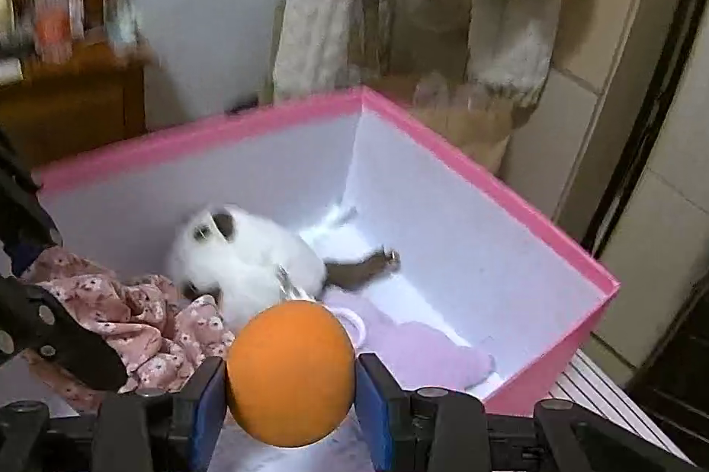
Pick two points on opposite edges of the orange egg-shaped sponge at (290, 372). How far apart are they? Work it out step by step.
True size ≈ 3.8 cm
Edges: (290, 301), (290, 447)
Apparent size = 447 - 301 = 146 px
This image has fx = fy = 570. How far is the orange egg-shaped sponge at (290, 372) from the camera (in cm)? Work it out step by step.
Distance from the camera = focal length * true size / apparent size = 570 * 3.8 / 146 = 14.8 cm
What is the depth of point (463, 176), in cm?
30.8
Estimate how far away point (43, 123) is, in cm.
95.8
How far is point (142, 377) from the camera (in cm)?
20.0
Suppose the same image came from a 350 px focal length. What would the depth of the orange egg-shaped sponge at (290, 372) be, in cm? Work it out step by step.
Distance from the camera = focal length * true size / apparent size = 350 * 3.8 / 146 = 9.1 cm
